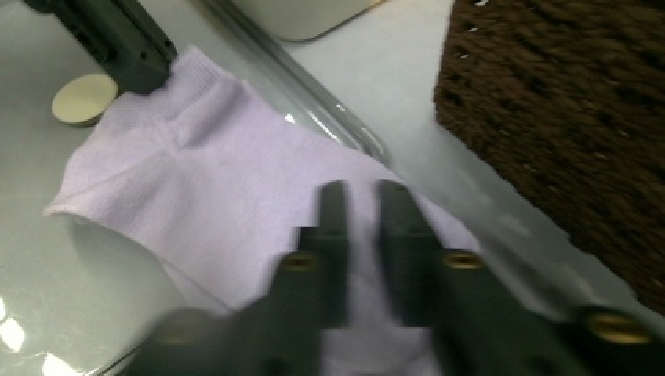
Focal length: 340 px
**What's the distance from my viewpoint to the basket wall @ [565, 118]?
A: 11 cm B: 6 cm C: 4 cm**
A: 11 cm

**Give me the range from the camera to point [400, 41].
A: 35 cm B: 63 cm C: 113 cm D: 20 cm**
D: 20 cm

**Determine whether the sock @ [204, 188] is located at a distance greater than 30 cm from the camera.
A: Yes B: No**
B: No

